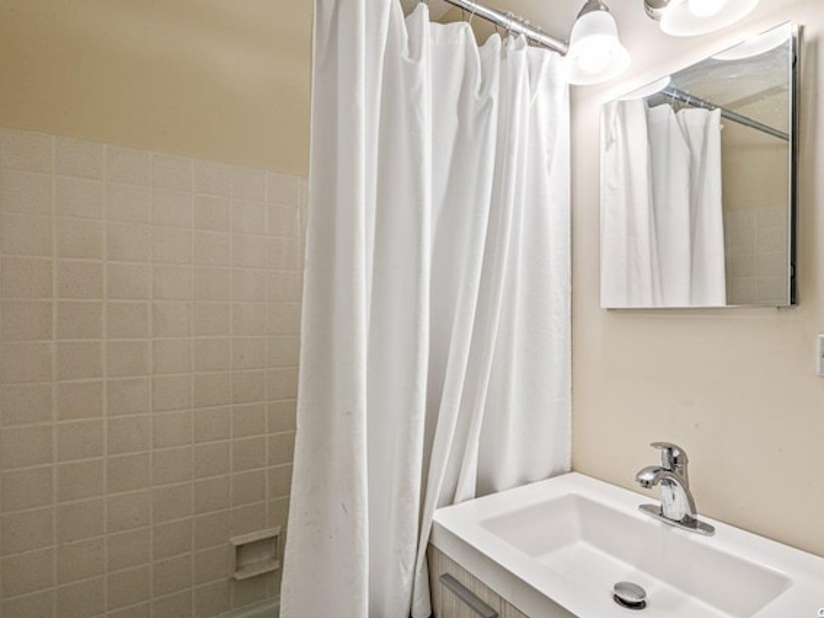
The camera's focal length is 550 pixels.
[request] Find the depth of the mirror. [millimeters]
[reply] About 1027mm from the camera.
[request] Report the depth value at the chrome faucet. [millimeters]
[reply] Around 980mm.
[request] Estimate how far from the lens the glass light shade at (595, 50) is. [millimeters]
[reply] About 1058mm from the camera.
